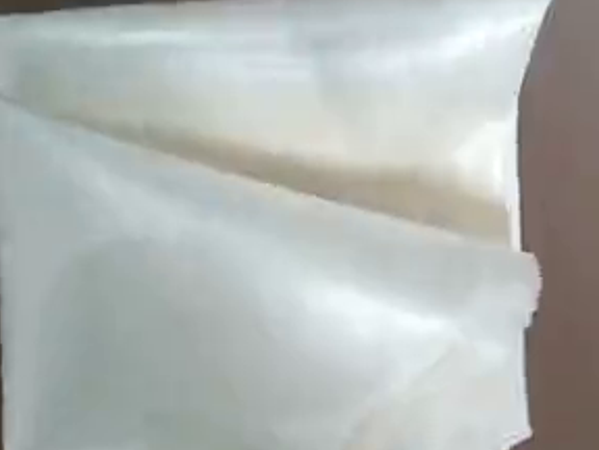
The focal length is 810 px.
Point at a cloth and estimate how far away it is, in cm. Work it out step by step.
Position in the image: (261, 405)
Edge pixels: (3, 393), (524, 358)
Span in the image = √((524 − 3)² + (393 − 358)²) = 522 px
Physical span ≈ 16.2 cm
Distance = focal length × physical span ÷ span in the image = 810 × 16.2 ÷ 522 = 25.1 cm
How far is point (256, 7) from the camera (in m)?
0.23
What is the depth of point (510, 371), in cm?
27.3
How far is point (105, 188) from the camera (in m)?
0.21
